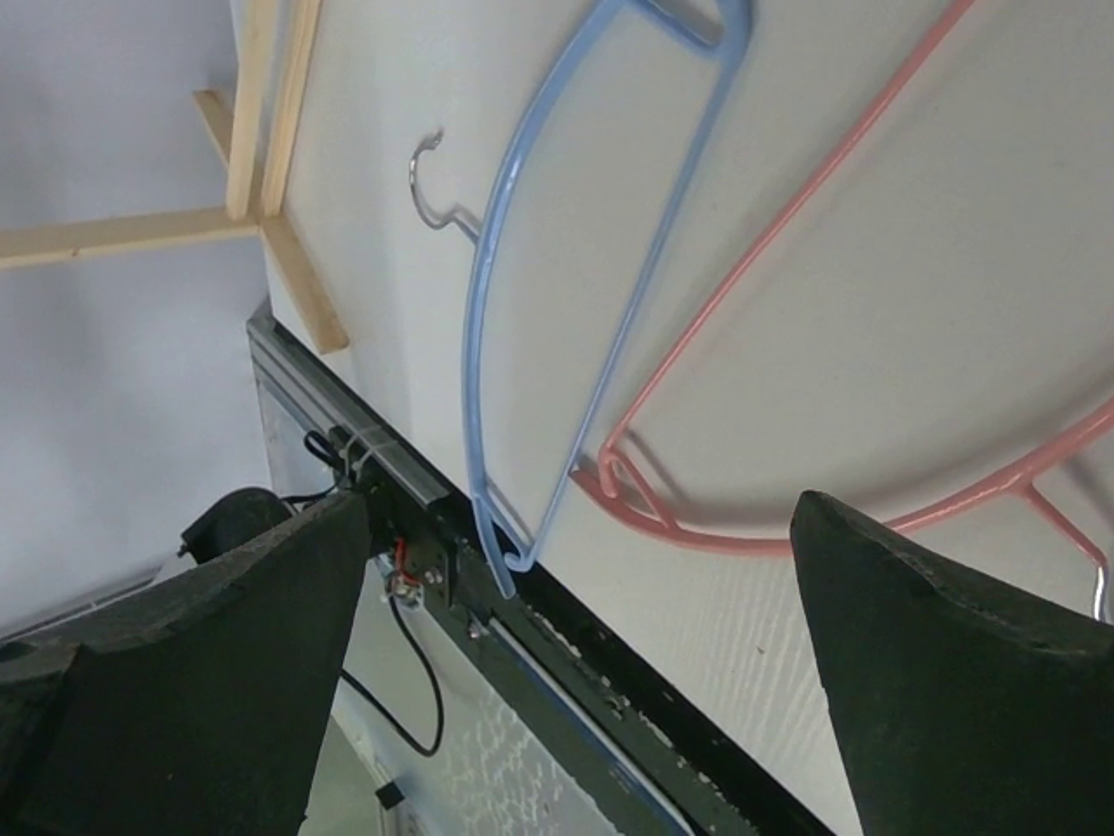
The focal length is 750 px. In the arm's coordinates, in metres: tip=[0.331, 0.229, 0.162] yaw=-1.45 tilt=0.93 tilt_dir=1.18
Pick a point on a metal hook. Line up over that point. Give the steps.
Metal hook: at (455, 216)
Where the gripper would land: (947, 325)
Gap right in the image ≈ -0.288 m
Gap up in the image ≈ -0.016 m, after correcting for the viewing angle (in raw pixels, the point is above the landing spot)
Image right, in the arm's axes = (cos(yaw), sin(yaw)) = (cos(-1.45), sin(-1.45)) = (0.121, -0.993)
Image up, in the arm's axes = (-sin(yaw), cos(yaw)) = (0.993, 0.121)
Move = gap right * image right + gap up * image up = -0.288 * (0.121, -0.993) + (-0.016) * (0.993, 0.121) = (-0.051, 0.284) m
Goal = tip + move = (0.331, 0.229) + (-0.051, 0.284) = (0.280, 0.513) m
Length of the move = sqrt((-0.051)^2 + 0.284^2) = 0.289 m
Lined up to begin with (within 0.02 m)? 0.289 >= 0.02, so no
